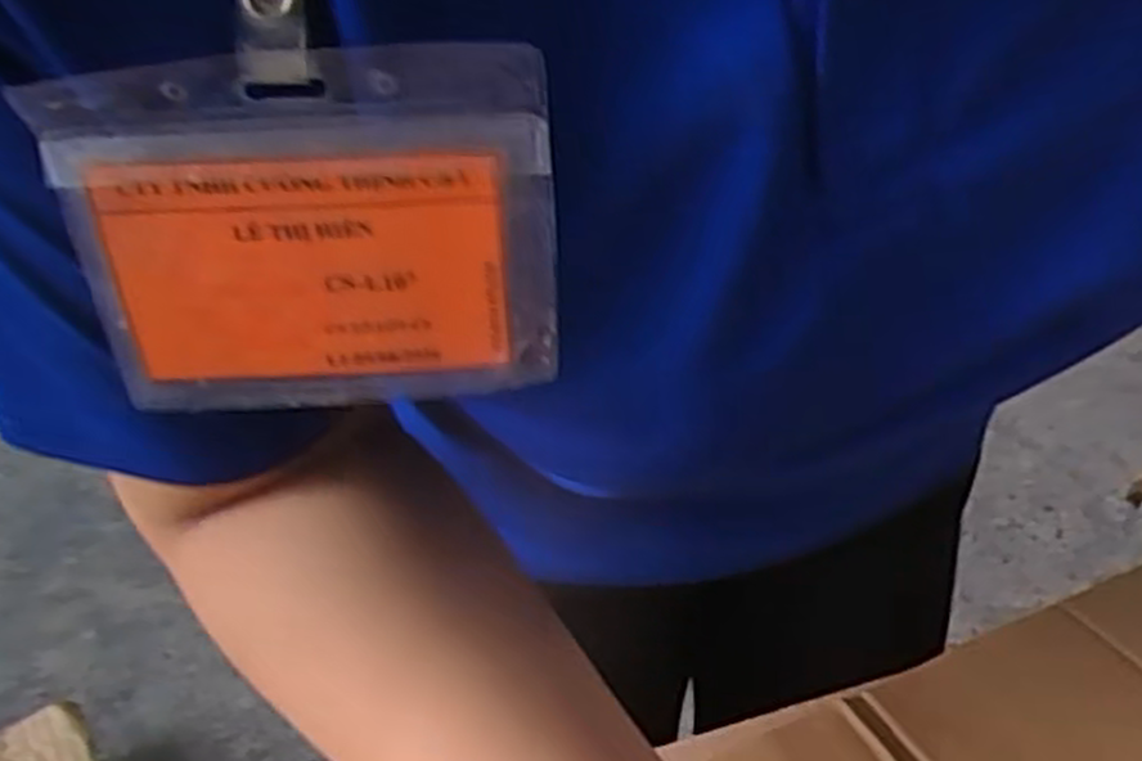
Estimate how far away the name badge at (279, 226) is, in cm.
22.0
